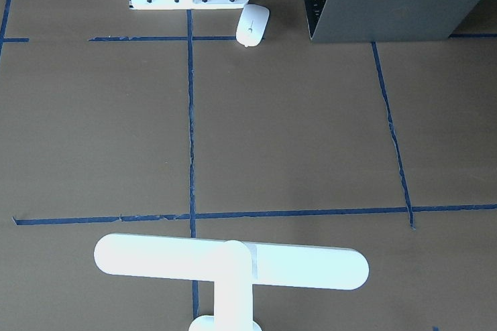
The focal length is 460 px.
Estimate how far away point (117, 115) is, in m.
0.916
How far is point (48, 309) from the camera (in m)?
0.760
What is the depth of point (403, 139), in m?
0.921
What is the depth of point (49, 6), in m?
1.014
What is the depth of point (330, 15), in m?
0.910
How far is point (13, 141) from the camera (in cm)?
88.1
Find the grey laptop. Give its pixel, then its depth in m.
(348, 3), 0.877 m
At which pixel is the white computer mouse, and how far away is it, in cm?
(252, 23), 99.2 cm
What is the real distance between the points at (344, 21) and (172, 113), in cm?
39.0
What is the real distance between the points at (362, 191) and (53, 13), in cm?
75.2
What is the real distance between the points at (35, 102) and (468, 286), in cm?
87.6
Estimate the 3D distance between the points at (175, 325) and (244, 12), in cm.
66.0
